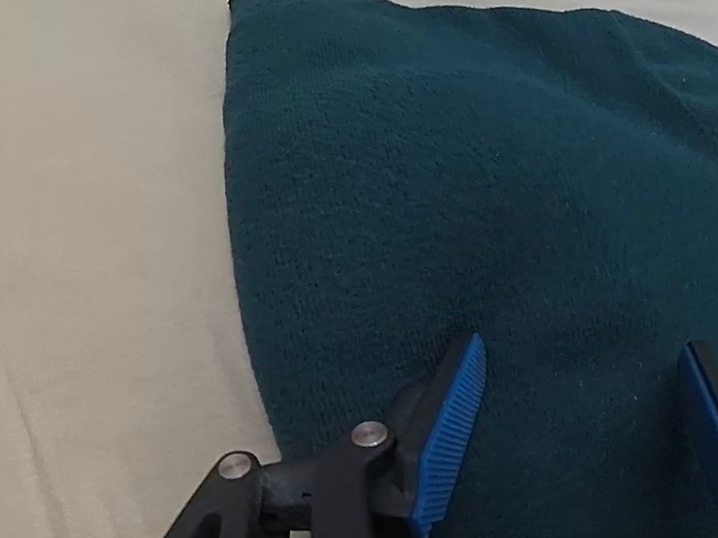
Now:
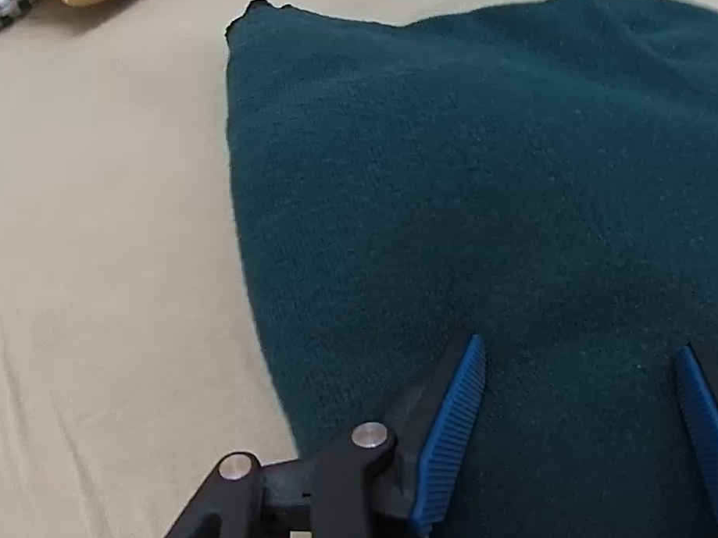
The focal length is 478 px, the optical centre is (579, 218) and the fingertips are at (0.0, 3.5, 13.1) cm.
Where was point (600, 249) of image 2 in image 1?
[606, 285]
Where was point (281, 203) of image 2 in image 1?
[287, 199]
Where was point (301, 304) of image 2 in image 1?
[304, 313]
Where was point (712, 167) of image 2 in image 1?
[715, 220]
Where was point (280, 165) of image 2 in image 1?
[287, 157]
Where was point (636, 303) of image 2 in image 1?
[634, 341]
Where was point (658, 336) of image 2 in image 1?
[653, 372]
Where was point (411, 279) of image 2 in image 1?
[421, 296]
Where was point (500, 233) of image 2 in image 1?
[512, 257]
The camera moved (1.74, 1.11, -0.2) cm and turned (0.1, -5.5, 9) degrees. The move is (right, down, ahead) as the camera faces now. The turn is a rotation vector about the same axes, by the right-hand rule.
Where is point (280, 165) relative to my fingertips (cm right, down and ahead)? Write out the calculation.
Match in image 1: (287, 157)
Lens distortion: too large to triangulate
Depth by eye: about 13.9 cm
Right of the camera: about -10.2 cm
Down from the camera: about -1.8 cm
Offset = (right, down, depth) - fingertips = (-10.2, -1.8, 13.9) - (0.0, 3.5, 13.1) = (-10.2, -5.3, 0.8) cm
Would the fingertips close on that exact spot? no
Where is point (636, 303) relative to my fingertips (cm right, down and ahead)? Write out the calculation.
Match in image 1: (634, 341)
Lens distortion: small
With the camera's turn undone = (634, 341) rotated by (-0.1, 5.5, -9) degrees = (700, 330)
Shift in x = 700 - 636 = 64 px
Pixels from centre = 700 - 579 = 121 px
Depth = (focal length * move right - pixels from centre * move ahead) / shift = (478 * 1.74 - 121 * (-0.2)) / 64 = (831.72 - (-24.2)) / 64 = 855.92 / 64 = 13.4 cm
Right of the camera = (x - centre x) * depth / focal length = (636 - 579) * 13.4 / 478 = 1.6 cm
Down from the camera = (y - centre y) * depth / focal length = (303 - 218) * 13.4 / 478 = 2.4 cm
Offset = (right, down, depth) - fingertips = (1.6, 2.4, 13.4) - (0.0, 3.5, 13.1) = (1.6, -1.1, 0.3) cm
Would the fingertips close on that exact spot? maybe
